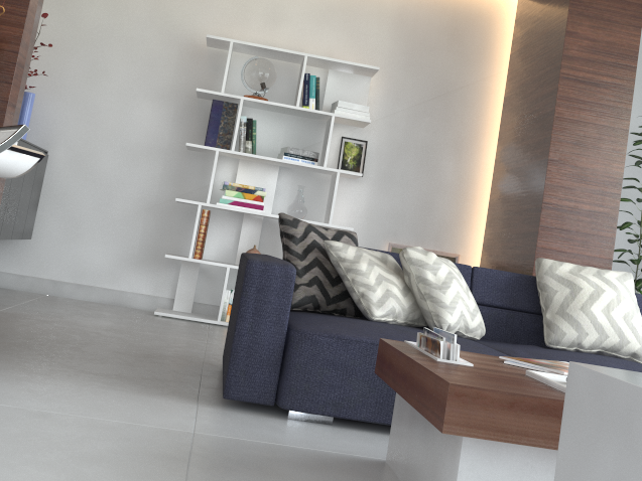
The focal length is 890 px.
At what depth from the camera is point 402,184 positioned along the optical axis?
611 cm

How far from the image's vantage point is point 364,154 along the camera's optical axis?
6.06m

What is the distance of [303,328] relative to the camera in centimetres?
304

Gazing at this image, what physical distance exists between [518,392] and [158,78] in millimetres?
4561

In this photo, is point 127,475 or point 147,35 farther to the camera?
point 147,35

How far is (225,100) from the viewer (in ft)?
19.2

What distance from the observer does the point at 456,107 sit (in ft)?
20.2

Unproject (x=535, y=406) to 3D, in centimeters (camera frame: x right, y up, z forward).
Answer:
(44, -33, 185)

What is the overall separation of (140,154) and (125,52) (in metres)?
0.70

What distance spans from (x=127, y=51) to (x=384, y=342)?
3989mm

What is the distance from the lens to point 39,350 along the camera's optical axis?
3572 millimetres

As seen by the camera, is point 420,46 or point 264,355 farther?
point 420,46

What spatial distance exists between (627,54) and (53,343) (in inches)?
138

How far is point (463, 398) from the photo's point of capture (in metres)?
1.83

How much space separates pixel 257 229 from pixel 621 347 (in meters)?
2.84

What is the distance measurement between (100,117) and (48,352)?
105 inches

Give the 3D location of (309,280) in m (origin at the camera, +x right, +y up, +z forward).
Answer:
(-0.04, -0.16, 3.63)

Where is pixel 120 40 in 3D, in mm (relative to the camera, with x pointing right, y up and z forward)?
(-1350, 1341, 5900)

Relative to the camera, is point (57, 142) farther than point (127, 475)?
Yes

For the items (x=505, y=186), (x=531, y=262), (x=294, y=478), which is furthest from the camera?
(x=505, y=186)

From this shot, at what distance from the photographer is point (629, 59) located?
16.7 ft

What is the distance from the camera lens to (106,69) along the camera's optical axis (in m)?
5.89

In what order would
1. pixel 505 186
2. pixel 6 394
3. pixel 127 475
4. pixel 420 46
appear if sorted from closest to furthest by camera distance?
pixel 127 475 < pixel 6 394 < pixel 505 186 < pixel 420 46
